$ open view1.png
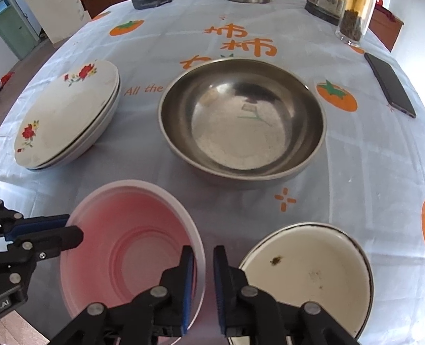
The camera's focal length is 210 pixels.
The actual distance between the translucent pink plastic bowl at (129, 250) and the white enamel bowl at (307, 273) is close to 15.5 cm.
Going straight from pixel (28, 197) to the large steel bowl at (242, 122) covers 28.7 cm.
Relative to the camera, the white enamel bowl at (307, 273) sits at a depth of 14.3 cm.
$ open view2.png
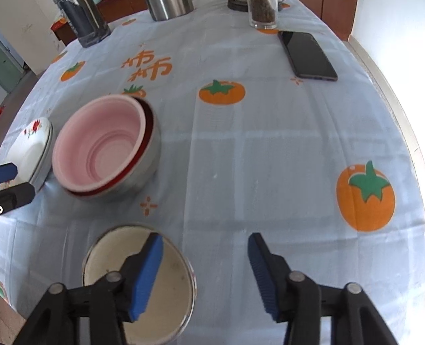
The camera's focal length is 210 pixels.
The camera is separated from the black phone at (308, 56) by 28.4 cm.
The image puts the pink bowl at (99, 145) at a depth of 23.3 cm.
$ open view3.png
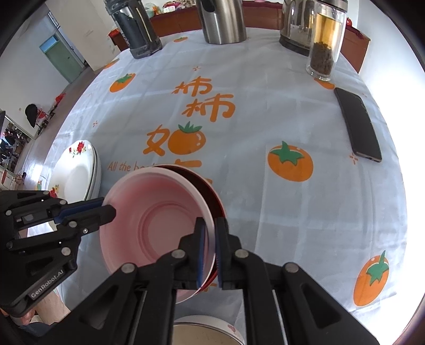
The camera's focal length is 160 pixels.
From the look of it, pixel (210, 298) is 15.2 cm from the camera.
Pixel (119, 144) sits 26.3 cm from the camera.
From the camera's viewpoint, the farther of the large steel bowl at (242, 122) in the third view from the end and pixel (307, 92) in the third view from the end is the large steel bowl at (242, 122) in the third view from the end.
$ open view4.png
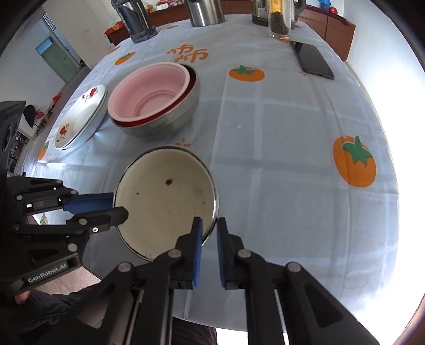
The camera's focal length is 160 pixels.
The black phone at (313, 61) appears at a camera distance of 22.1 cm.
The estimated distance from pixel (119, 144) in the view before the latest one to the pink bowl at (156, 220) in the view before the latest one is 18.0 cm.
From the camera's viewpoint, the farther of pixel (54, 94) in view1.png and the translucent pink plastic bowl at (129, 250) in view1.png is pixel (54, 94) in view1.png.
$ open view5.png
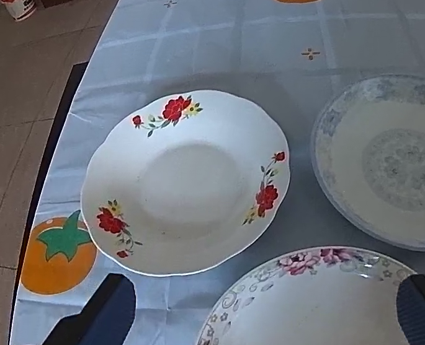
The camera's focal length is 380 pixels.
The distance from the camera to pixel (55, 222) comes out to 34.7 cm.
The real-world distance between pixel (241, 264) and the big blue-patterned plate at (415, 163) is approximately 17.0 cm.
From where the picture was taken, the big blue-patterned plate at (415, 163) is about 29.1 cm away.
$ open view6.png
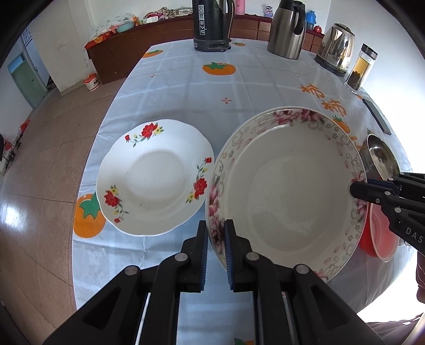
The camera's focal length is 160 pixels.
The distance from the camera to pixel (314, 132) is 13.4 cm.
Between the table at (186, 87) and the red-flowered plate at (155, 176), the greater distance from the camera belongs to the table.
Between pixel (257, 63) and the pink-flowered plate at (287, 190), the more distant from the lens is pixel (257, 63).
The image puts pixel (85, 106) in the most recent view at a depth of 168.6 cm.
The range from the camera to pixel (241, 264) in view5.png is 28.3 cm.
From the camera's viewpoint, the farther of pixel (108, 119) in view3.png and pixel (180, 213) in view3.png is pixel (108, 119) in view3.png.
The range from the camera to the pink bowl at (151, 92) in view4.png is 22.3 cm.
